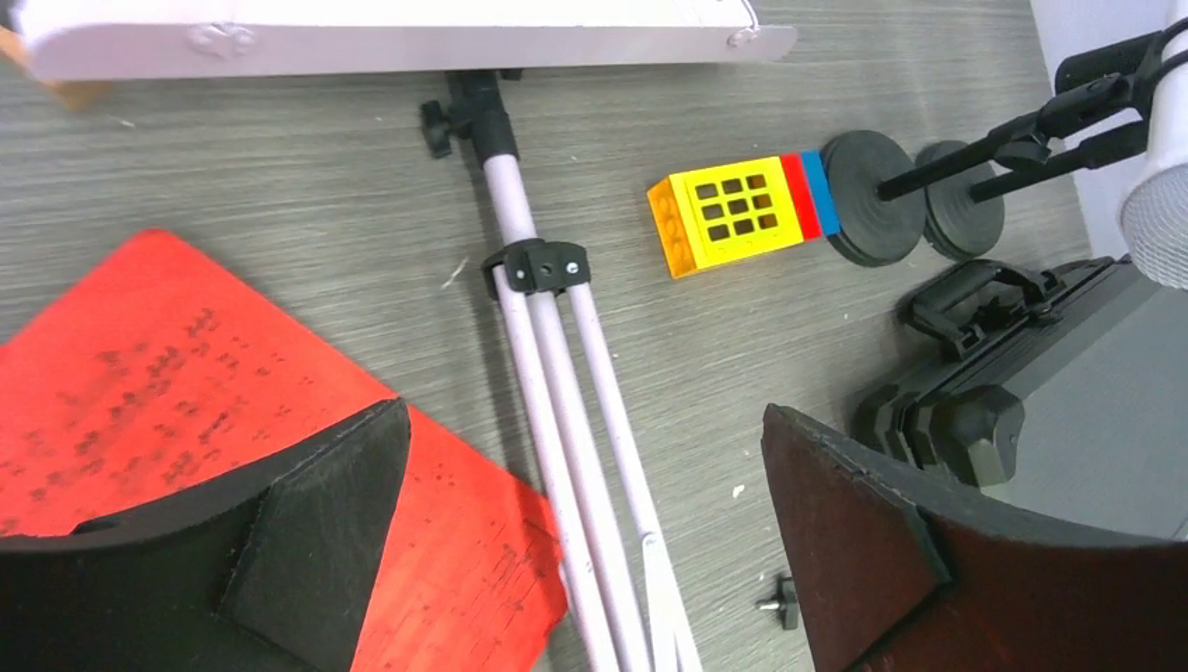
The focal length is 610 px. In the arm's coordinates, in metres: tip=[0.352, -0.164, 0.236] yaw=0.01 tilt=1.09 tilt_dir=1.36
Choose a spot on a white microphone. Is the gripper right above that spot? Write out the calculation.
White microphone: pixel (1152, 216)
Spot straight below the gripper: (441, 431)
Gap right in the picture: about 0.233 m
Gap up in the picture: about 0.081 m
Picture right, in the arm's axes = (cos(yaw), sin(yaw)) = (cos(0.01), sin(0.01)) = (1.000, 0.010)
Picture up, in the arm's axes = (-sin(yaw), cos(yaw)) = (-0.010, 1.000)
Move = gap right * picture right + gap up * picture up = 0.233 * (1.000, 0.010) + 0.081 * (-0.010, 1.000) = (0.232, 0.083) m
New position = tip + move = (0.352, -0.164) + (0.232, 0.083) = (0.584, -0.081) m
Distance to move = sqrt(0.232^2 + 0.083^2) = 0.246 m
Lined up (within 0.02 m)? 0.246 >= 0.02, so no
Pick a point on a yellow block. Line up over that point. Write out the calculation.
Yellow block: pixel (727, 202)
Spot straight below the gripper: (441, 431)
Gap right in the picture: about 0.176 m
Gap up in the picture: about 0.153 m
Picture right, in the arm's axes = (cos(yaw), sin(yaw)) = (cos(0.01), sin(0.01)) = (1.000, 0.010)
Picture up, in the arm's axes = (-sin(yaw), cos(yaw)) = (-0.010, 1.000)
Move = gap right * picture right + gap up * picture up = 0.176 * (1.000, 0.010) + 0.153 * (-0.010, 1.000) = (0.174, 0.155) m
New position = tip + move = (0.352, -0.164) + (0.174, 0.155) = (0.526, -0.009) m
Distance to move = sqrt(0.174^2 + 0.155^2) = 0.233 m
Lined up already (within 0.02 m)? 0.233 >= 0.02, so no
